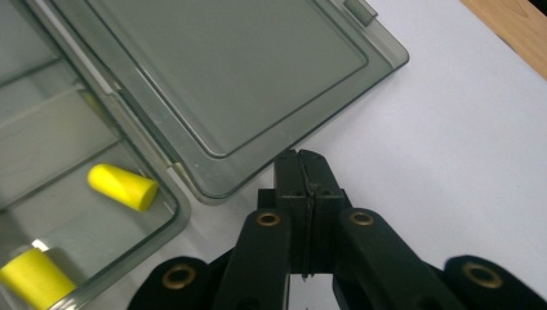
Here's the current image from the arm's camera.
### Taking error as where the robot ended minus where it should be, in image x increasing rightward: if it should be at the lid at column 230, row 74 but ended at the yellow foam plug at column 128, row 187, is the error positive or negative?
negative

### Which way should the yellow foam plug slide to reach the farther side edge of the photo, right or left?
right

